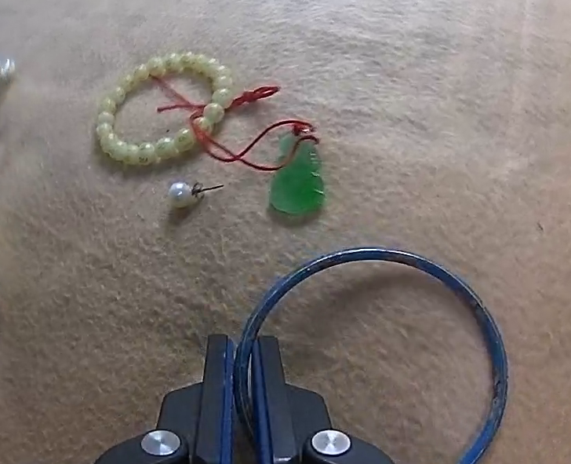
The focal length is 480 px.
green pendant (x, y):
(x=299, y=187)
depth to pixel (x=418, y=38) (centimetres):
17.5
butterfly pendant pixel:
not visible
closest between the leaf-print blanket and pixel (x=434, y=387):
leaf-print blanket not visible
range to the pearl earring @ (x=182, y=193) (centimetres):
15.8
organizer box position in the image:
organizer box not found
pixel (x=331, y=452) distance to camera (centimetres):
7.8
